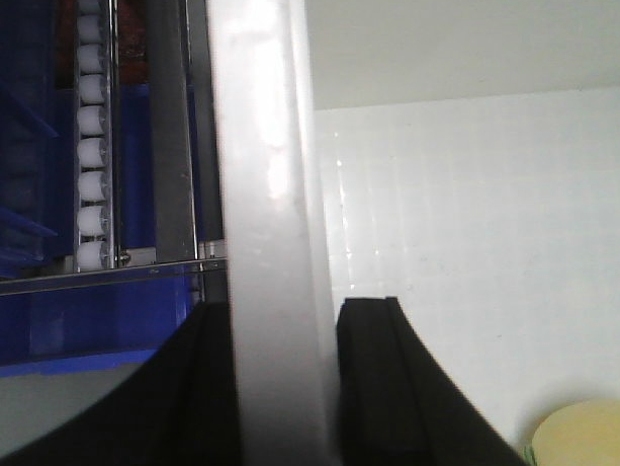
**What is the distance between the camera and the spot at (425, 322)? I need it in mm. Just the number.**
315

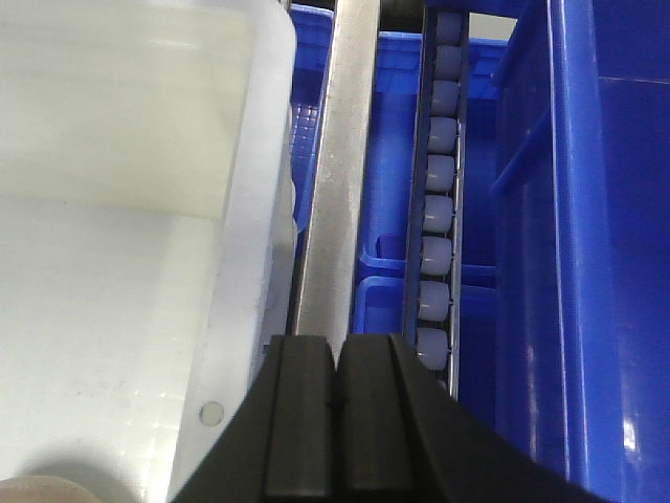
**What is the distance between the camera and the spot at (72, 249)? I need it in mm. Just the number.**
374

